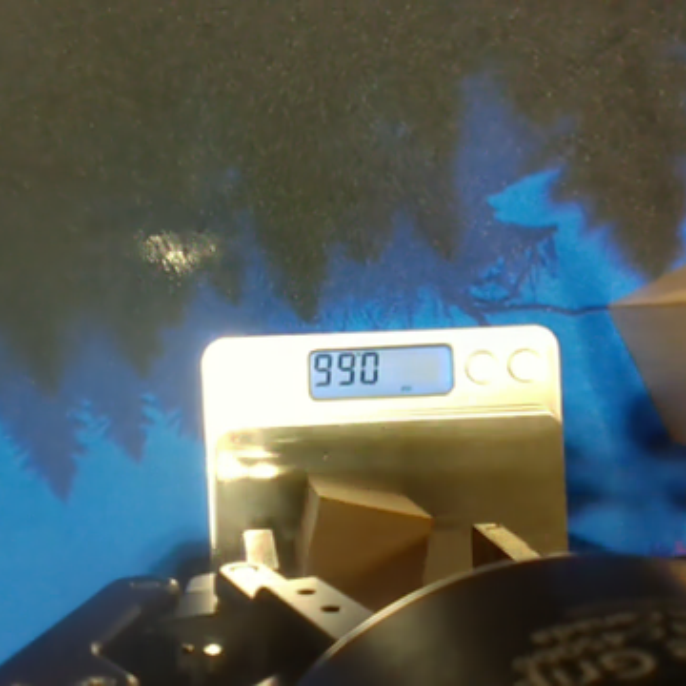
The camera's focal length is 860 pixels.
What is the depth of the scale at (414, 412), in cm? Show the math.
True size ≈ 10.4 cm
Edge pixels: (209, 464), (563, 450)
Size in pixels = √((563 - 209)² + (464 - 450)²) = 354 px
Depth = focal length × true size / size in pixels = 860 × 10.4 / 354 = 25.3 cm
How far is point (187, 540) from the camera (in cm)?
26.3
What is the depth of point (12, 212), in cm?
26.2
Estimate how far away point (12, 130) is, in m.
0.26
